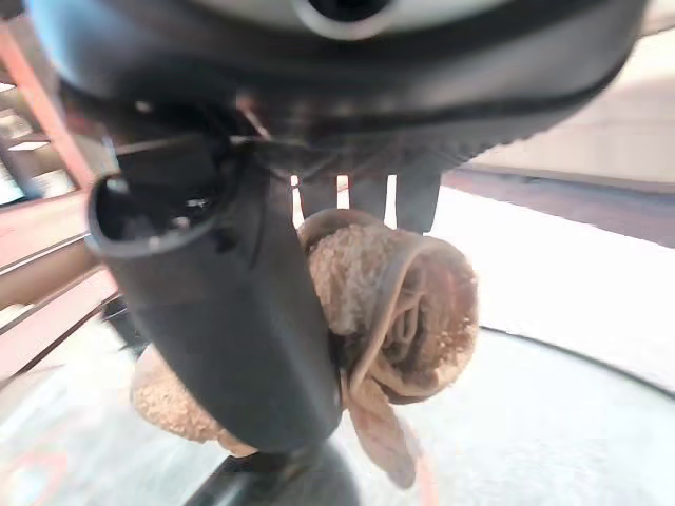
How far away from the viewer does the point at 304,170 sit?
0.221 feet

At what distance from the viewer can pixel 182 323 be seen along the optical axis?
0.066 m

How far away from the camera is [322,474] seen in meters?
0.149

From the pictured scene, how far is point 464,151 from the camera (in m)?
0.067

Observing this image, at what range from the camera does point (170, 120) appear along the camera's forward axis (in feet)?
0.175

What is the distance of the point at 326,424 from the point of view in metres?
0.095

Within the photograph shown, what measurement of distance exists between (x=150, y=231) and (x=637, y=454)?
0.169 m

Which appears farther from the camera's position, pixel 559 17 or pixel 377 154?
pixel 377 154

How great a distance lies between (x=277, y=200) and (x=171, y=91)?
0.026m

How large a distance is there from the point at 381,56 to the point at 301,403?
0.081 m

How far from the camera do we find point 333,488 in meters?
0.142

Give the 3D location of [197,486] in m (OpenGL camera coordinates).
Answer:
(-0.073, -0.117, -0.167)

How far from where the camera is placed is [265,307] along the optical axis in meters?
0.069

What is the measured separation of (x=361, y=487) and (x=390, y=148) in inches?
5.47

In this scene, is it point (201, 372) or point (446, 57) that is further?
point (201, 372)

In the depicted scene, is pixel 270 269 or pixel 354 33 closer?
pixel 354 33

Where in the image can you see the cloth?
(400,307)

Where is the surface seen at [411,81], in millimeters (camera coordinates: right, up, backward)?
(11, 28, -49)
